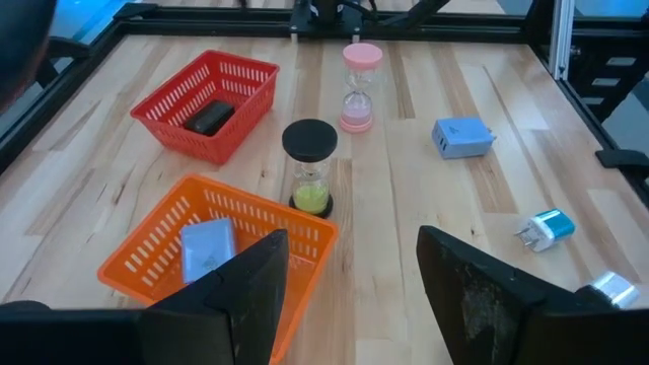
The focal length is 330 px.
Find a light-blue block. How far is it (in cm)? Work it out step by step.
Pixel: (208, 246)
Edge pixels: (181, 254), (234, 246)
Size in the image = sqrt((234 - 181)^2 + (254 - 246)^2) = 54 px
True size ≈ 4.5 cm
Depth = focal length * true size / size in the image = 330 * 4.5 / 54 = 27.5 cm
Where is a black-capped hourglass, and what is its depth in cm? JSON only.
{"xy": [308, 166], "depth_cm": 28.9}
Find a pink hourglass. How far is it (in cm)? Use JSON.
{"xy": [361, 86], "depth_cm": 38.7}
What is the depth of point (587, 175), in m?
0.382
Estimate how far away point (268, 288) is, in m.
0.079
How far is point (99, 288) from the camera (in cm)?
29.1
